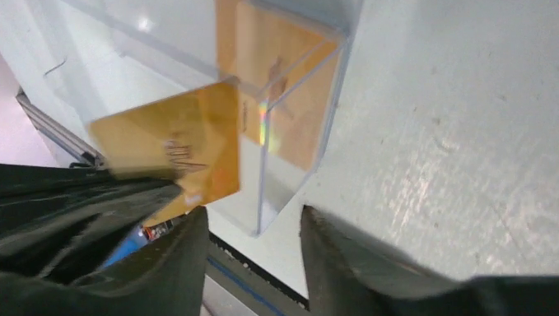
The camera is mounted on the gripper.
Camera-to-spot at pixel (125, 104) range?
A. 53.8 cm
B. 34.1 cm
C. 21.6 cm
B.
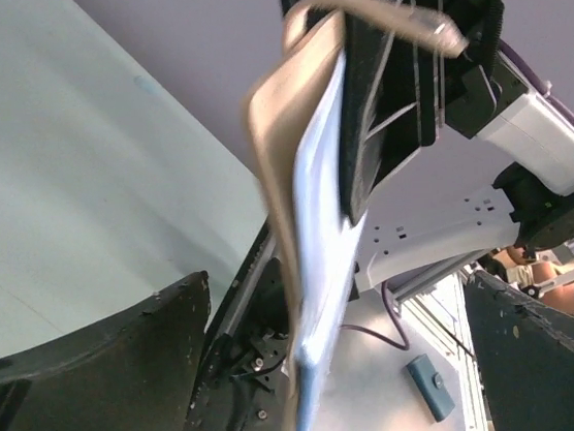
Camera-to-spot at pixel (568, 310) range?
A. 135.2 cm
B. 212.9 cm
A.
